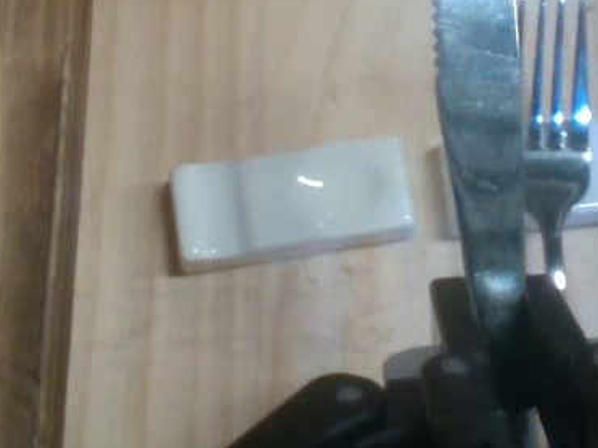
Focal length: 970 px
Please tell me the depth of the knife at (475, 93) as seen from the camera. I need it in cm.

~16.5 centimetres.

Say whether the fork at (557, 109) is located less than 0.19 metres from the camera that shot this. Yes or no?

No.

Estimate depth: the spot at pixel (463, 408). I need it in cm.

~12.4 centimetres.

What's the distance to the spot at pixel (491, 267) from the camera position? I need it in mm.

~169 millimetres.

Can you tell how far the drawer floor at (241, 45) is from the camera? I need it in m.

~0.329 metres.

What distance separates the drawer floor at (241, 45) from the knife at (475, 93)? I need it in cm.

~17.6 centimetres.

